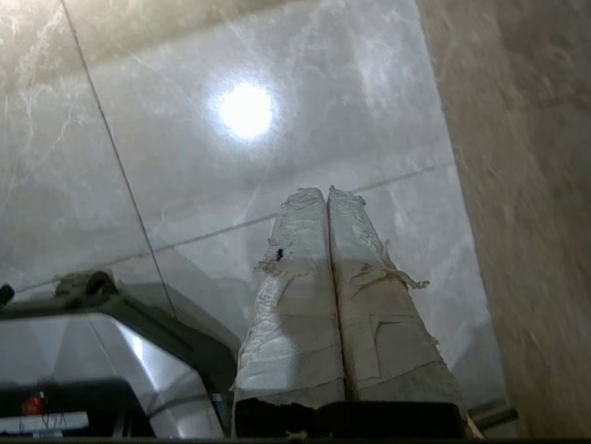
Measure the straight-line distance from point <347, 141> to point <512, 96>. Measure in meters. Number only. 0.273
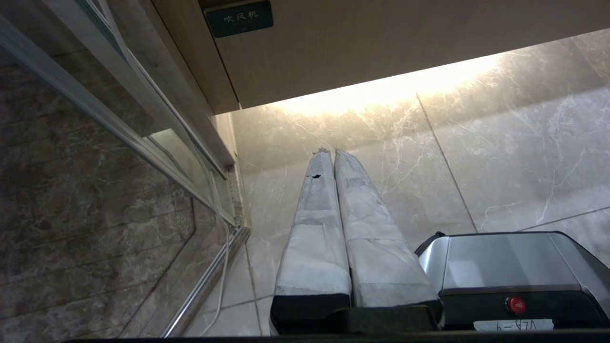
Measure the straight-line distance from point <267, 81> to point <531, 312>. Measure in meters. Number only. 0.611
